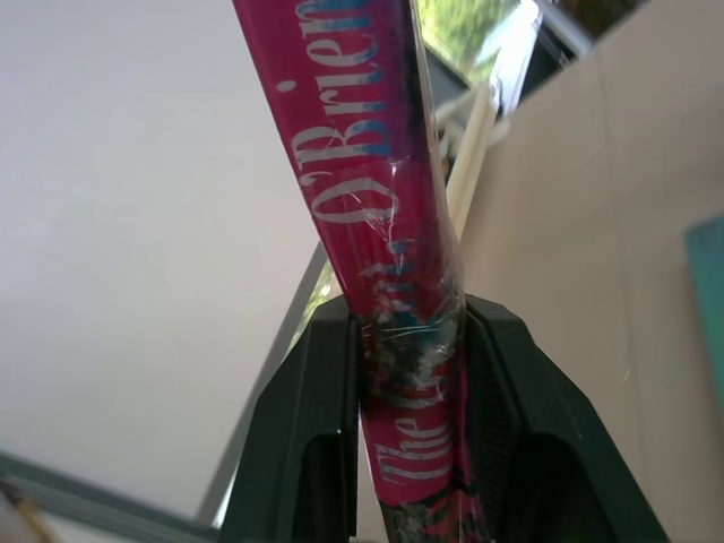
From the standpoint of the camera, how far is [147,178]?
64.8cm

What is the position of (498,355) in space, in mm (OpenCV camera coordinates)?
(22, 13, 71)

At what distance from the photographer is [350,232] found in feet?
0.228

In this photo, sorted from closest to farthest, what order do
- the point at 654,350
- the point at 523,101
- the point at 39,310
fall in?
1. the point at 654,350
2. the point at 39,310
3. the point at 523,101

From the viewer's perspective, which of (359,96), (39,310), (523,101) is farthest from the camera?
(523,101)

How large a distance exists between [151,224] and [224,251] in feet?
0.367

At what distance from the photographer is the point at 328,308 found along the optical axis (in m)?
0.081

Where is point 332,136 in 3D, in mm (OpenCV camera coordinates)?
(-4, -19, 64)

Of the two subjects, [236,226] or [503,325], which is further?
[236,226]

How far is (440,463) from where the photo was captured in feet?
0.289

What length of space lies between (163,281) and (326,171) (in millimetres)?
642

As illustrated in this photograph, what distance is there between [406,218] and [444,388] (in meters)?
0.033

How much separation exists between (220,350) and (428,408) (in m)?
0.637

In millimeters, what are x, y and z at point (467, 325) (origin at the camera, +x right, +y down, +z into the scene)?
(19, 10, 82)

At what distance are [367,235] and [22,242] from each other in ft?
2.146

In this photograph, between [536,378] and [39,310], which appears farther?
[39,310]

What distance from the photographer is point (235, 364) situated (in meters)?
0.678

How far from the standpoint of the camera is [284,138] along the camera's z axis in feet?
0.215

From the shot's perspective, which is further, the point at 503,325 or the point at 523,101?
the point at 523,101

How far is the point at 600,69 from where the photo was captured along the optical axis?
0.603m

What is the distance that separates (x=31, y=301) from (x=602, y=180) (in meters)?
0.697

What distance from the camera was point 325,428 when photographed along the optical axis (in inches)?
2.36

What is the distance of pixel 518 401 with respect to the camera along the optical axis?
0.207 feet
